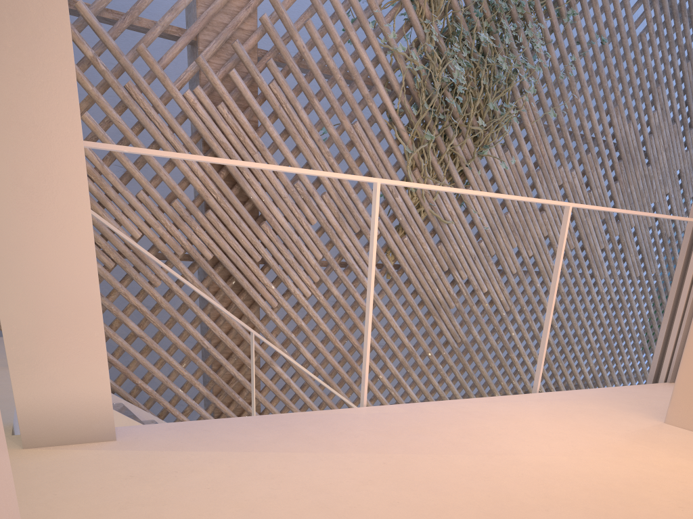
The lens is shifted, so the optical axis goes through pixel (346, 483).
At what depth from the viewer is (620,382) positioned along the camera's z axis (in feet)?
14.7

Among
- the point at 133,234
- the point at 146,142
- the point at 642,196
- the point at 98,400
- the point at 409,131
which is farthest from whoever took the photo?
the point at 642,196

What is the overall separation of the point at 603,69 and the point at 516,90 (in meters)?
0.71

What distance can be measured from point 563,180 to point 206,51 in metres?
2.17

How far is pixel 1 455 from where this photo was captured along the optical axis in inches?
12.7

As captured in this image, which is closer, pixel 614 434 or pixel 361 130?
pixel 614 434

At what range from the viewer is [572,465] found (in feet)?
3.31

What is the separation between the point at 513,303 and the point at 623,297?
3.54ft

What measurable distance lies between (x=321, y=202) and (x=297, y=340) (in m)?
0.62

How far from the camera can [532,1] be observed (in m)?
2.77

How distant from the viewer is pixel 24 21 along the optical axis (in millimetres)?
760

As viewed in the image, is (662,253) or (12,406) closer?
(12,406)

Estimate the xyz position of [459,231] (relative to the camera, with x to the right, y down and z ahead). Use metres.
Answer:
(0.61, -1.36, 3.00)

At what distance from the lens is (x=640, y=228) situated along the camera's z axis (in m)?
3.86

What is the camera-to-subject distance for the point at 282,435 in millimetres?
1092

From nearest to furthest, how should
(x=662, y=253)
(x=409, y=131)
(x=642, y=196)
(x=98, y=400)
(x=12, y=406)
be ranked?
1. (x=98, y=400)
2. (x=12, y=406)
3. (x=409, y=131)
4. (x=642, y=196)
5. (x=662, y=253)

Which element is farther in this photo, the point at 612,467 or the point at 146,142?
the point at 146,142

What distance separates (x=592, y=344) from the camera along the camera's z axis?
400 cm

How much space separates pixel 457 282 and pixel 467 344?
365 mm

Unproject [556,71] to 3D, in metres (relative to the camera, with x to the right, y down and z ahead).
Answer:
(1.13, -2.22, 3.00)

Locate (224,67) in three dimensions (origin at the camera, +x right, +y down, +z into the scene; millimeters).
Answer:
(-477, -1626, 2174)

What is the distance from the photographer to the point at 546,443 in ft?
3.70

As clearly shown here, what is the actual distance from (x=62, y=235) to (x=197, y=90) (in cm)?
165
